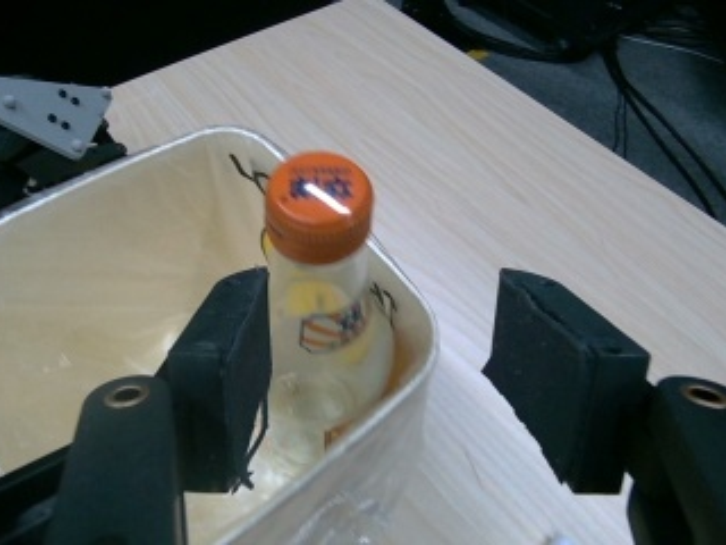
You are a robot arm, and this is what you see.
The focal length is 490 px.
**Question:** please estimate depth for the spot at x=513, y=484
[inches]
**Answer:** 11.4 in

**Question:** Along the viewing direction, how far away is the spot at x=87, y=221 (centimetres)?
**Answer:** 22.0 cm

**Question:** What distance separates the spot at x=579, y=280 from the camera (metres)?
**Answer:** 0.376 m

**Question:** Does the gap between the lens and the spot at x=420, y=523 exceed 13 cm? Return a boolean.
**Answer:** true

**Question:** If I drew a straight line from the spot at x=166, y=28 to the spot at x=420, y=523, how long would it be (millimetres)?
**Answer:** 1355 mm

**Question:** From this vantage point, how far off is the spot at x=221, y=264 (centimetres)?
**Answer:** 30.0 cm

